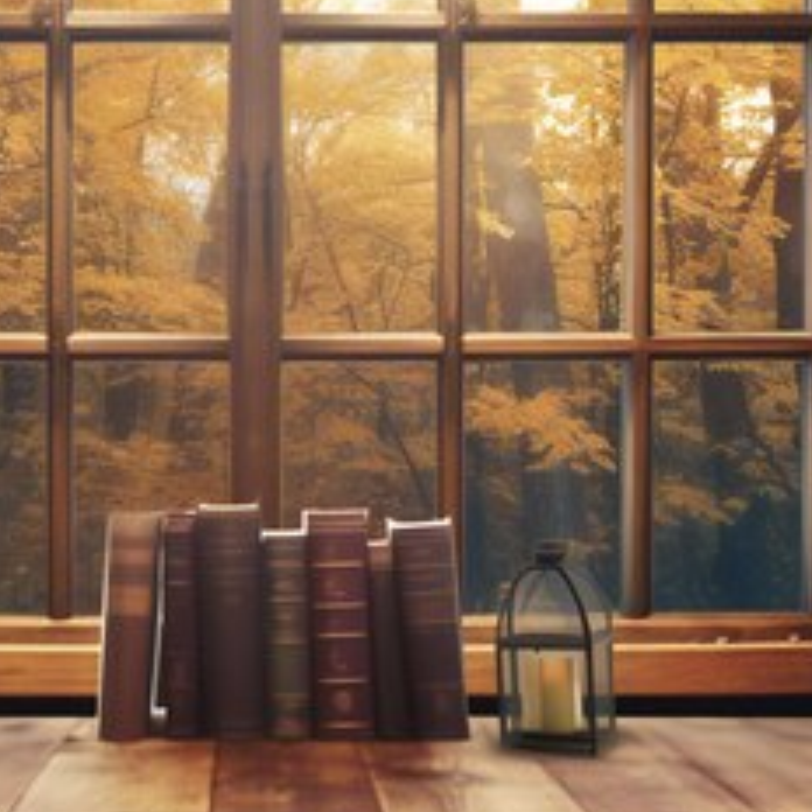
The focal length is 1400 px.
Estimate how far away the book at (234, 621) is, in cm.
176.5
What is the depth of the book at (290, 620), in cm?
176.0
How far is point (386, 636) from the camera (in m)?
1.777
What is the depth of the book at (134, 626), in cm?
178.0
